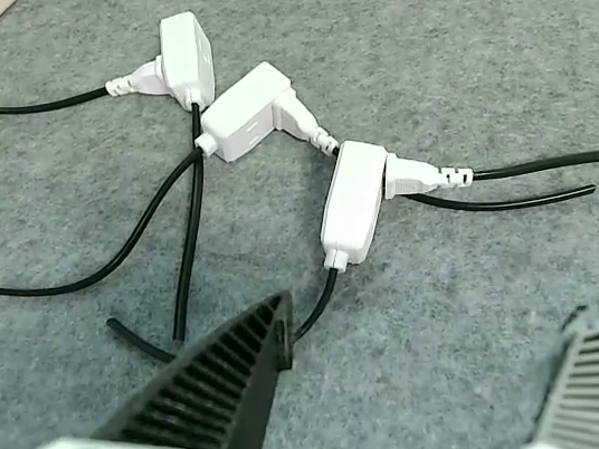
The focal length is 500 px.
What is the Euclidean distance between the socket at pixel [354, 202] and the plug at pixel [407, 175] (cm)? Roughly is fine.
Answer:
Looks like 3 centimeters.
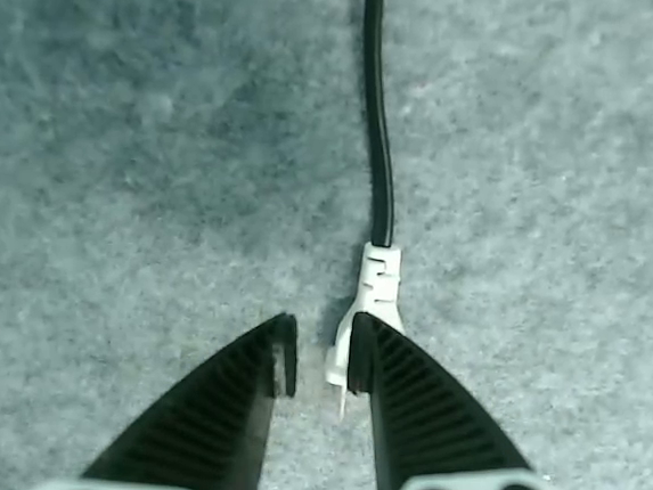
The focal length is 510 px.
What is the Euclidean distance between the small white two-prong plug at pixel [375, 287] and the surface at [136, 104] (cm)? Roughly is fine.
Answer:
Looks like 7 centimeters.
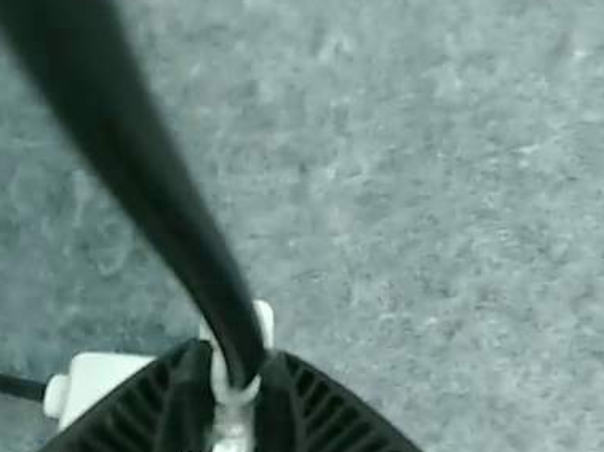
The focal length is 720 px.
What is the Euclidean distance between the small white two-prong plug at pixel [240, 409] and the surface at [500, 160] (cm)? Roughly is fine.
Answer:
Looks like 12 centimeters.
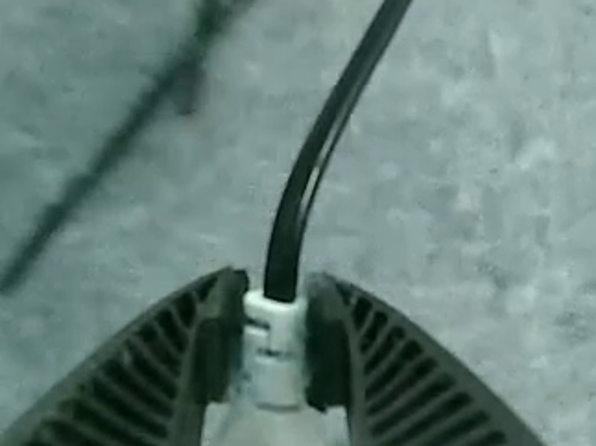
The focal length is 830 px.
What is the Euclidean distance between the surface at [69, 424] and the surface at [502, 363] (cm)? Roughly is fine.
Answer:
Looks like 17 centimeters.
